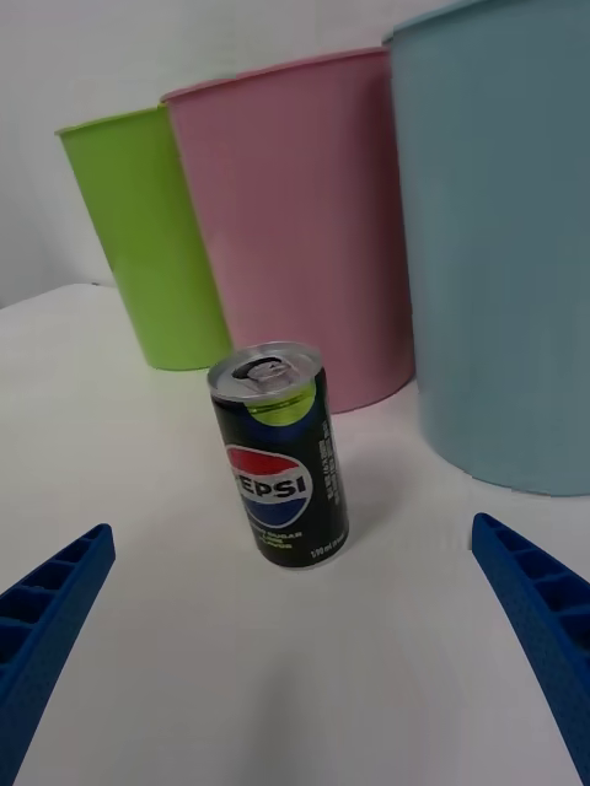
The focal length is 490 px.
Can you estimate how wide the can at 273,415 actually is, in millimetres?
48 mm.

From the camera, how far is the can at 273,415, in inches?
7.8 in.

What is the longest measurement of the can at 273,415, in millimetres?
112 mm.

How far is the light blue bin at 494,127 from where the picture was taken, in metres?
0.181 m.

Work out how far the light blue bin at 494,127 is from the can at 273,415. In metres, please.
0.140 m.

